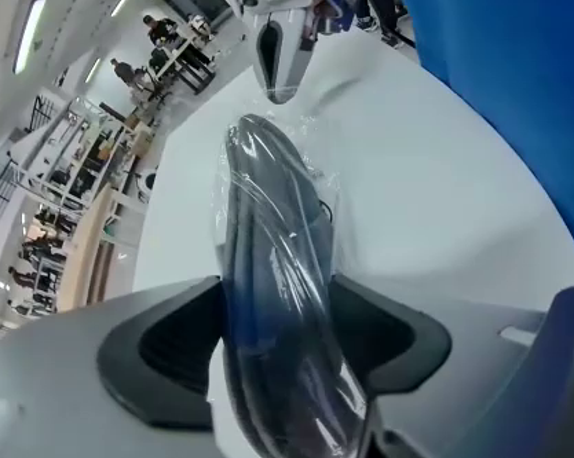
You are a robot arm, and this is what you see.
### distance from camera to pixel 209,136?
approximately 405 millimeters

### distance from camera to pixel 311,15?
approximately 136 millimeters

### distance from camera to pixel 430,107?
approximately 169 millimeters

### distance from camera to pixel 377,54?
approximately 220 millimeters

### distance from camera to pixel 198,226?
approximately 322 millimeters

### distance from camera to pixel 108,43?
approximately 2552 millimeters

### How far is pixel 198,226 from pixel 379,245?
approximately 267 millimeters

